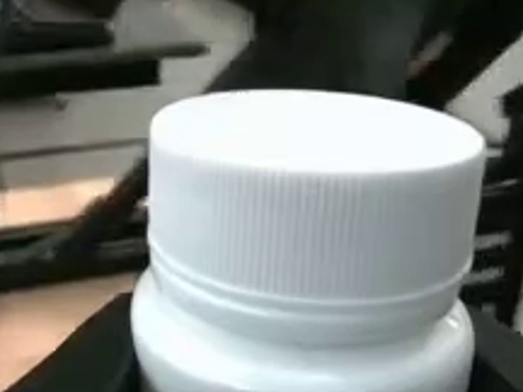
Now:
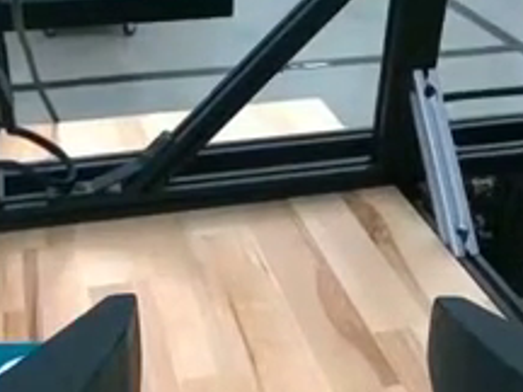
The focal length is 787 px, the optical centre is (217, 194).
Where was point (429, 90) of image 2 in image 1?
hidden
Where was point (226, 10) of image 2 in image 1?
[152, 79]
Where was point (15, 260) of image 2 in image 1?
out of view
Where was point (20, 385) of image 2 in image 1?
on the gripper
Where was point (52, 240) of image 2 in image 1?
out of view
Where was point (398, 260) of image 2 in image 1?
hidden
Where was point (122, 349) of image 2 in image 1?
on the gripper
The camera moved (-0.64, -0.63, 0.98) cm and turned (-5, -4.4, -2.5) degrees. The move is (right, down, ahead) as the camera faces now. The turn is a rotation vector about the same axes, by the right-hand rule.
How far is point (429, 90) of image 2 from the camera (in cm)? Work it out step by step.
Same point in image 1: hidden, so can't triangulate
Depth by eye ≈ 63.7 cm
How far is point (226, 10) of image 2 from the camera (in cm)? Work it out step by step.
Same point in image 1: (152, 79)
Lens distortion: small
Corrected for the turn = (152, 79) rotated by (5, 4.4, 2.5) degrees = (219, 7)
Disparity in x = 219 − 226 = -7 px, too small to triangulate
Depth by eye ≈ 100.5 cm
